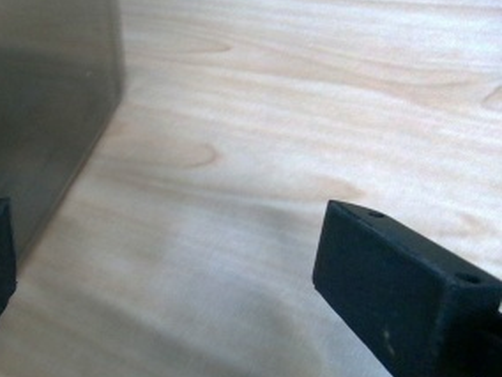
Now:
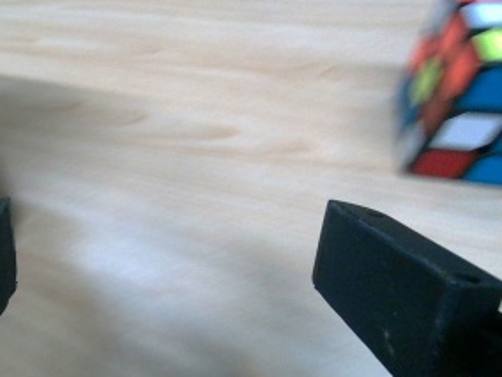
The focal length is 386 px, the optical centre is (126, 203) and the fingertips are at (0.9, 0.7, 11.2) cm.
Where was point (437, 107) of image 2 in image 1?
out of view
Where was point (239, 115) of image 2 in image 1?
[361, 165]
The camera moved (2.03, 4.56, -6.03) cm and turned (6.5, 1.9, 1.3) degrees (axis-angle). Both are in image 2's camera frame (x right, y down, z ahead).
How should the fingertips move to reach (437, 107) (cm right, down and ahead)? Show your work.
In image 1: out of view, so can't triangulate
Depth ≈ 14.3 cm
Right of the camera ≈ 11.7 cm
Down from the camera ≈ -3.6 cm
From the fingertips = (right, down, depth) − fingertips = (11.7, -3.6, 14.3) − (0.9, 0.7, 11.2) = (10.8, -4.3, 3.1) cm
Would closing now pinch that exact spot? no
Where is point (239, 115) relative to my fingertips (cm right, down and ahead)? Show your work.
In image 1: (361, 165)
Lens distortion: small
Without the rotation = (361, 165) rotated by (-6.5, -1.9, -1.3) degrees = (342, 204)
Disparity in x = 342 − 239 = 103 px
Pixels from centre = 342 − 126 = 216 px
Depth = (focal length × move right − pixels from centre × move ahead) ÷ disparity = (386 × 2.03 − 216 × (-6.03)) ÷ 103 = (783.58 − (-1302.48)) ÷ 103 = 2086.06 ÷ 103 = 20.3 cm
Right of the camera = (x − centre x) × depth ÷ focal length = (239 − 126) × 20.3 ÷ 386 = 5.9 cm
Down from the camera = (y − centre y) × depth ÷ focal length = (115 − 203) × 20.3 ÷ 386 = -4.6 cm
From the fingertips = (right, down, depth) − fingertips = (5.9, -4.6, 20.3) − (0.9, 0.7, 11.2) = (5.0, -5.3, 9.1) cm
Would closing now pinch that exact spot? no
